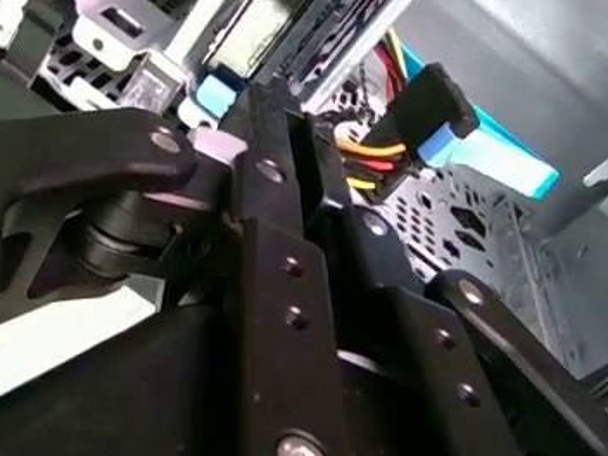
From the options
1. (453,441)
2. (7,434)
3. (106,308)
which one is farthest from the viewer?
(106,308)

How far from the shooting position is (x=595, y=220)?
0.326m

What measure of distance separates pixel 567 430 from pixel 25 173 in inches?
3.34

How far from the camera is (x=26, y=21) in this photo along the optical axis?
0.546 ft

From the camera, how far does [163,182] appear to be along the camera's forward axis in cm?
10.6

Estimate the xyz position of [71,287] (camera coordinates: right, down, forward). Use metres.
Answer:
(-0.036, 0.009, 0.103)

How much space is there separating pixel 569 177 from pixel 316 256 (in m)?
0.274

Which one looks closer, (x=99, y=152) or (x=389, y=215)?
(x=99, y=152)

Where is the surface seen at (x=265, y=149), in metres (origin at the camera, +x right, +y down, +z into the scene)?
(-0.008, -0.015, 0.132)

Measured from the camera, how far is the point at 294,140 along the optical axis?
0.157 meters

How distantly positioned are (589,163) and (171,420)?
0.311 m

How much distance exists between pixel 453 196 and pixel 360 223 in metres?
0.196

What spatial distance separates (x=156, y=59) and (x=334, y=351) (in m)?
0.120

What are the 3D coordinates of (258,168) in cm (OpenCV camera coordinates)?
(-0.8, -1.1, 12.3)

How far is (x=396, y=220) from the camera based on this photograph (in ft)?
0.842

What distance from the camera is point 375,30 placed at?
0.581ft

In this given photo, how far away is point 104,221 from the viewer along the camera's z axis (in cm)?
10.4

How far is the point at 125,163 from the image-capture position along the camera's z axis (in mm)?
102

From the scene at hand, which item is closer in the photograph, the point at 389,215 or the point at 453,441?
the point at 453,441

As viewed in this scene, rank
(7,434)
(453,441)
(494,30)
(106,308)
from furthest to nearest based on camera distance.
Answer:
1. (106,308)
2. (494,30)
3. (453,441)
4. (7,434)

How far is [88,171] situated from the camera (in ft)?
0.314

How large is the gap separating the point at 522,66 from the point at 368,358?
25.4 cm

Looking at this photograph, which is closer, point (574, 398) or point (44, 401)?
point (44, 401)
